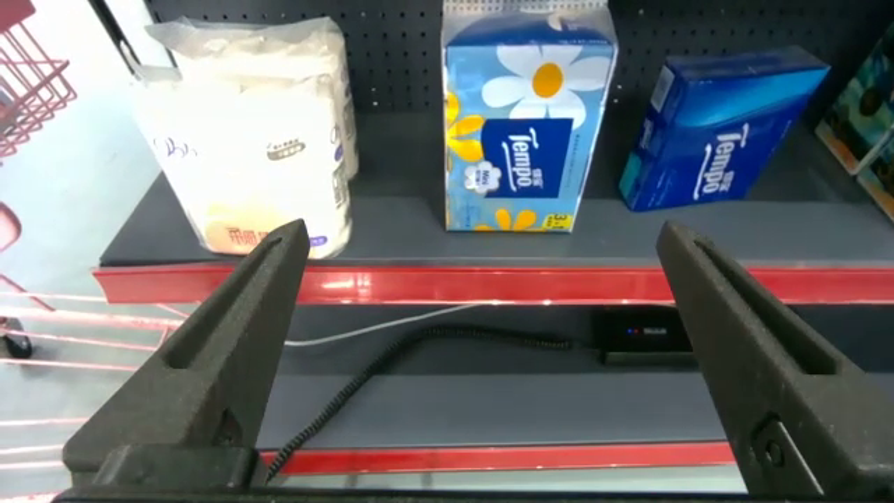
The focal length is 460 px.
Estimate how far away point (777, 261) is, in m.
0.471
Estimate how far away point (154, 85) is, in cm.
37.2
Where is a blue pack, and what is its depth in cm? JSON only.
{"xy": [728, 104], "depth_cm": 42.6}
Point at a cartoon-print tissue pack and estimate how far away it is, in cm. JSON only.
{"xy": [528, 49], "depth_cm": 35.1}
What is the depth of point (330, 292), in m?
0.464
